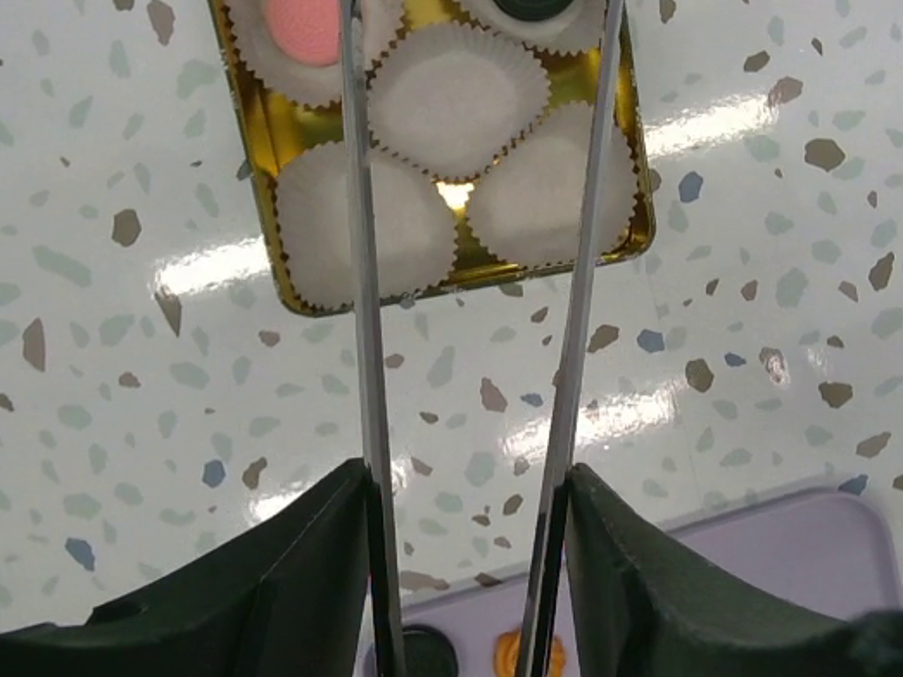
Query: Leave the rightmost of the two items and take the other. Which one gets taken, the white paper cup at (456,88) or the pink cookie at (304,6)?
Result: the pink cookie
Query: A point further along the ray from the pink cookie at (304,6) past the white paper cup at (456,88) lies on which side of the white paper cup at (456,88), right or left?
Result: right
Query: Suppose the gold tin at (280,130) gets nudged to the left in the picture; would it end up more centred?
Result: no
